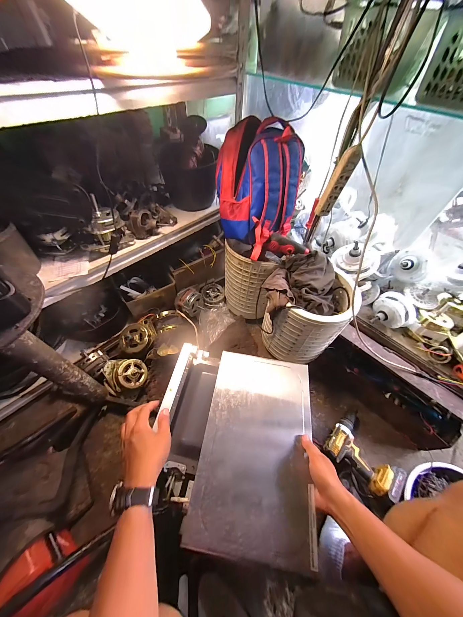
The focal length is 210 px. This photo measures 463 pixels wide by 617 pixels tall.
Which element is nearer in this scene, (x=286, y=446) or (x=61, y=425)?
(x=286, y=446)

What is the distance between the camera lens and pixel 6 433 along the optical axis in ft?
2.42

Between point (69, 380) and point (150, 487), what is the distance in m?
0.41

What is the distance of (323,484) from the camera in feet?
1.42

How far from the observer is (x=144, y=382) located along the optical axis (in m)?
0.81

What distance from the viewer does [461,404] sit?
2.223ft

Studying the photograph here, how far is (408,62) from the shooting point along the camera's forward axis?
0.48 meters

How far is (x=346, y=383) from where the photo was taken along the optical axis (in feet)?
2.78

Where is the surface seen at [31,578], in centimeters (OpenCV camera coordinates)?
(-42.0, 56.7, 44.8)

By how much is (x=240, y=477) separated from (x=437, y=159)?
1359 mm

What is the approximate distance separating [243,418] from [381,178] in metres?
1.30

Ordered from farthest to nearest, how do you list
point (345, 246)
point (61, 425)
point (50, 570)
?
point (345, 246)
point (61, 425)
point (50, 570)

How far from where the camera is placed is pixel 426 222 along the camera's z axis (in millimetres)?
1032

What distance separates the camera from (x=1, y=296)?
0.32 meters

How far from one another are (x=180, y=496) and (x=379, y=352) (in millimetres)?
782

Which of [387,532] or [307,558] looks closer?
[387,532]

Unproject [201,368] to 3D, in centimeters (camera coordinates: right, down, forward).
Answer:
(-9.4, 18.8, 66.9)

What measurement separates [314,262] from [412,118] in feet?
2.63

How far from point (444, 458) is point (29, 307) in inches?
51.07

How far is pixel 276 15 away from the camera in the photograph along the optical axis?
0.58m

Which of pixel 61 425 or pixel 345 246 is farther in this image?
pixel 345 246

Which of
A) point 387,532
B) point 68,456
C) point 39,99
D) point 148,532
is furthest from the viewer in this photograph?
point 68,456

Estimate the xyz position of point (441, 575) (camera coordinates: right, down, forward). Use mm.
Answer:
(297, 379, 303)
